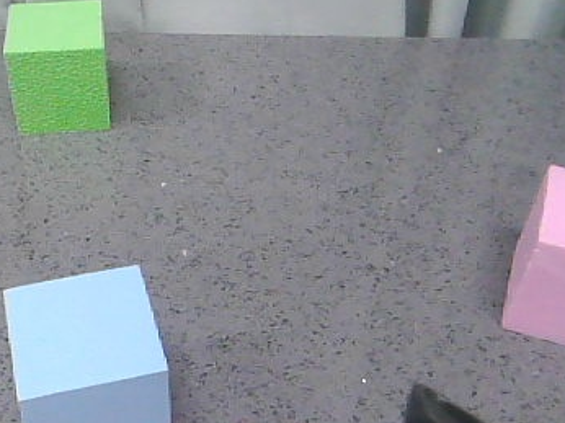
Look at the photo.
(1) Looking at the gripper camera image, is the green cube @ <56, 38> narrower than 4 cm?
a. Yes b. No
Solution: b
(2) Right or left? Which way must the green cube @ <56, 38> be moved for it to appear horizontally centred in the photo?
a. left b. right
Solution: b
